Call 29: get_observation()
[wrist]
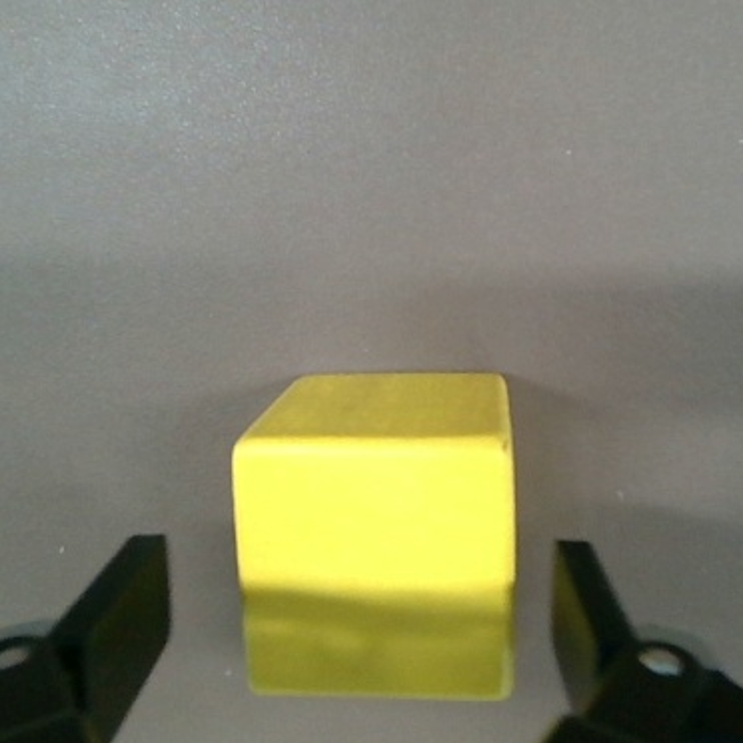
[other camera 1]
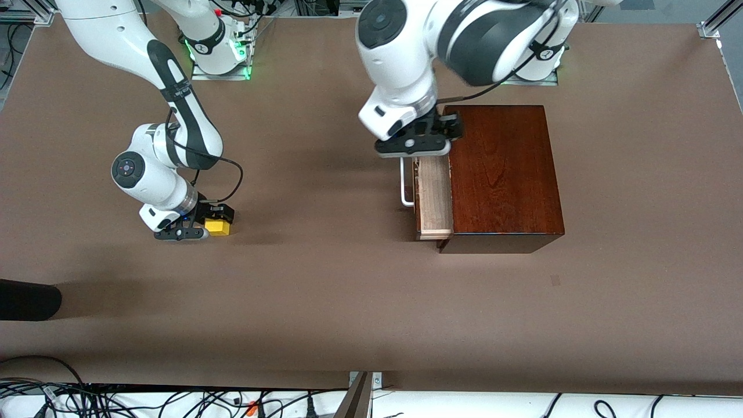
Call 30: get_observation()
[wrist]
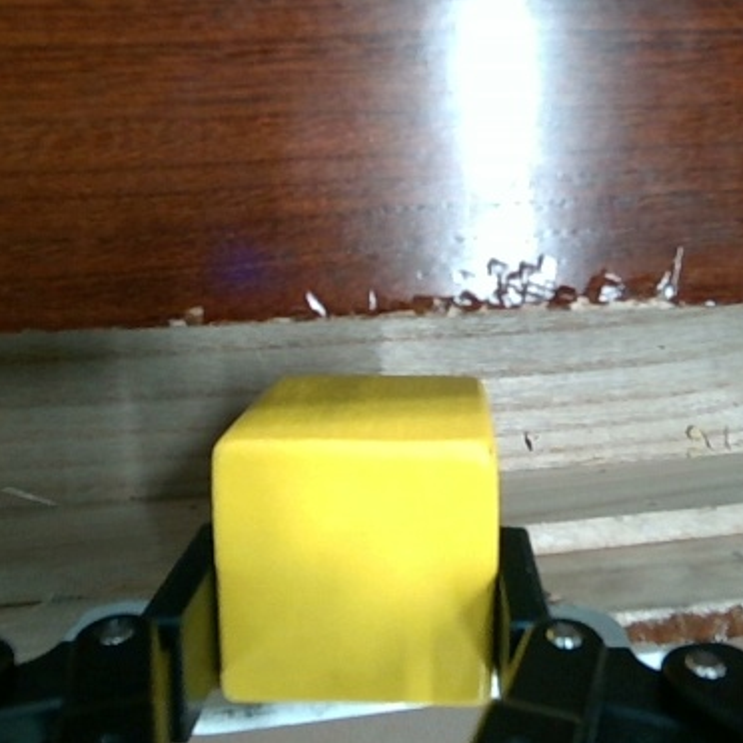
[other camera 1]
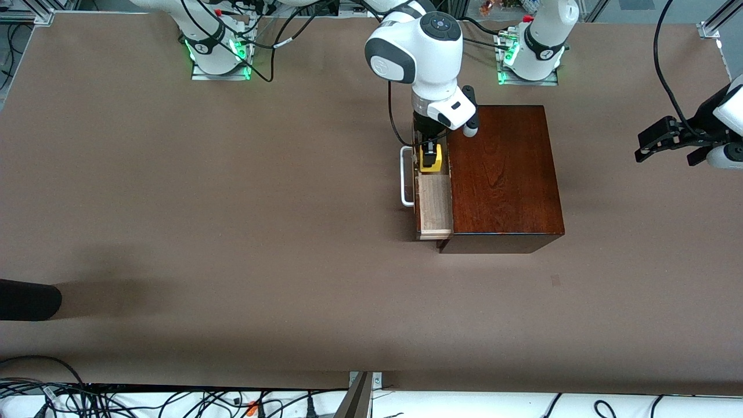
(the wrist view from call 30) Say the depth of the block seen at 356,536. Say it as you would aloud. thirteen centimetres
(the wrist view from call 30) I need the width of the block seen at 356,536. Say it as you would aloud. five centimetres
